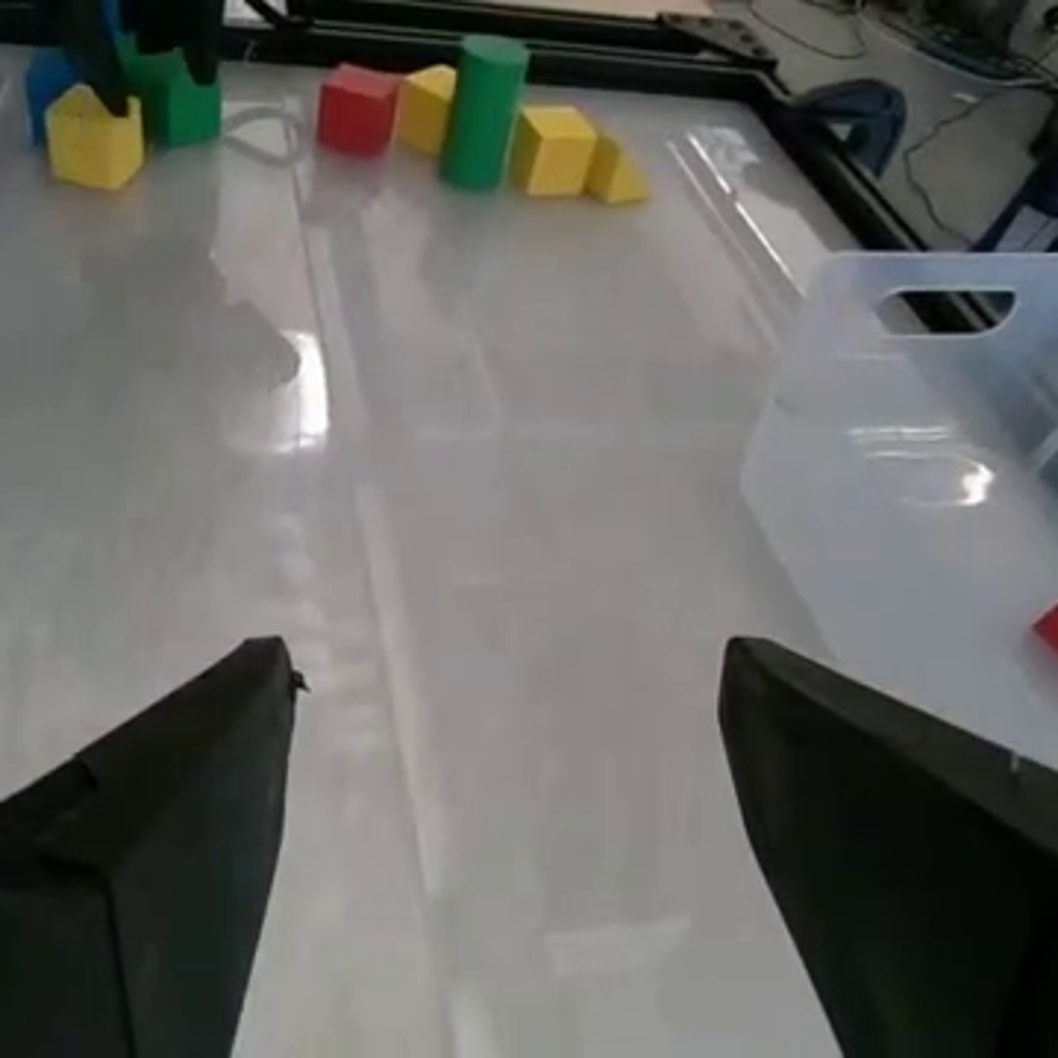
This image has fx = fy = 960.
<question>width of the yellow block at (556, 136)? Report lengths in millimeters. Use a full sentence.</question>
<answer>The width across the yellow block at (556, 136) works out to 39 millimeters.</answer>
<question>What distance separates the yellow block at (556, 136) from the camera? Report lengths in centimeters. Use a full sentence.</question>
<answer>From the viewpoint of this photo, the yellow block at (556, 136) is 46 centimeters away.</answer>
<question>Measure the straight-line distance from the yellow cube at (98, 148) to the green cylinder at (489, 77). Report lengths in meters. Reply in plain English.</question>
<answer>Straight-line distance, the yellow cube at (98, 148) to the green cylinder at (489, 77): 0.17 meters.</answer>
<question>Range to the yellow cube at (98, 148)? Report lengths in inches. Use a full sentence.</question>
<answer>From the viewpoint of this photo, the yellow cube at (98, 148) is 16 inches away.</answer>
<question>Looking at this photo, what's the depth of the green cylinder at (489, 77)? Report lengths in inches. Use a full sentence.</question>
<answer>The estimated depth of the green cylinder at (489, 77) from the camera is 17 inches.</answer>
